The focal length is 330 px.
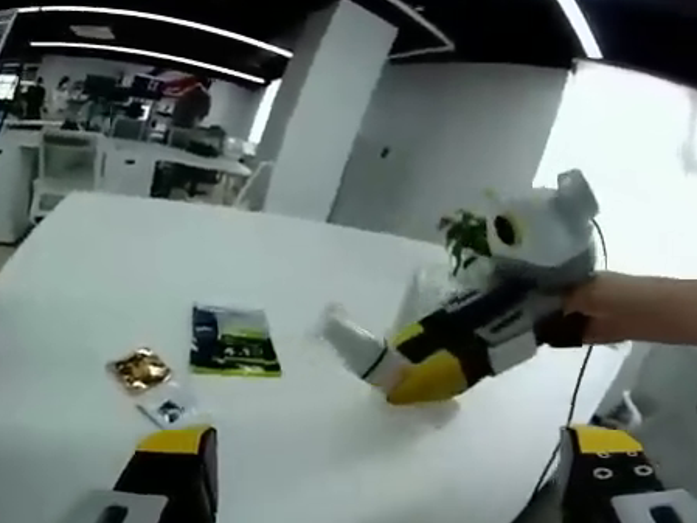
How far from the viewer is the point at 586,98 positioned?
1.960 meters

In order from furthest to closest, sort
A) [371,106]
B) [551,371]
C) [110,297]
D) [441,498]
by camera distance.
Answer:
[371,106]
[551,371]
[110,297]
[441,498]

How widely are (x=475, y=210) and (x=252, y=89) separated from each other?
474.5cm

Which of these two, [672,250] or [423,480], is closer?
[423,480]

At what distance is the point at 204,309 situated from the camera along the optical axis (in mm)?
470

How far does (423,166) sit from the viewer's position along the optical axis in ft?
10.732

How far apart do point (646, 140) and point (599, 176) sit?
1.737ft

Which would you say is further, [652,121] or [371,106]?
[371,106]

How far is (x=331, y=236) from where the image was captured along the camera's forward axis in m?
1.201

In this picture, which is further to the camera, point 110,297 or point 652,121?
point 652,121

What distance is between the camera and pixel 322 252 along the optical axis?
0.962 m

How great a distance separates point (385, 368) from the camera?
0.196 metres

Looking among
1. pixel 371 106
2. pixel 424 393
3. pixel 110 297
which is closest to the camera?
pixel 424 393

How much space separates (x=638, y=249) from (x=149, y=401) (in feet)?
8.787

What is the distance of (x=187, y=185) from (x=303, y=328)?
10.195ft

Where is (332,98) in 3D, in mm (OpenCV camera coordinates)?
(-184, -1545, 2861)

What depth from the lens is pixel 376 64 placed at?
2.900m

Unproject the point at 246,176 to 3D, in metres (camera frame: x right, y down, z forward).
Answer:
(-0.811, -0.668, 2.439)

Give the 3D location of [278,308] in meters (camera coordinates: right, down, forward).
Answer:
(-0.122, 0.079, 0.561)

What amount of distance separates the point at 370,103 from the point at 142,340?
4257 mm

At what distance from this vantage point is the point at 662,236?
1523mm

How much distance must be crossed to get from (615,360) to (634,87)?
2360 millimetres

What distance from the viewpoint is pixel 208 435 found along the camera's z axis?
0.325 feet
